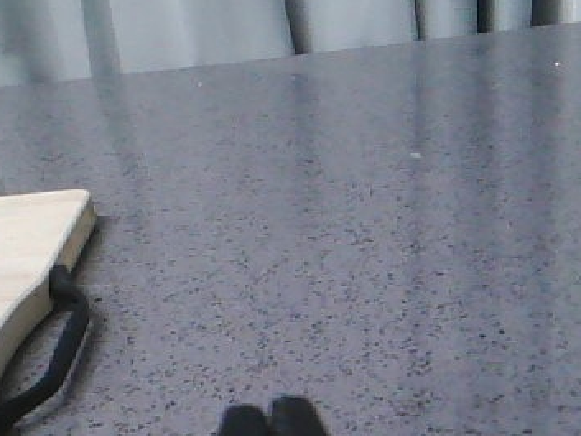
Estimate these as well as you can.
1. Can you see a black handle?
Yes
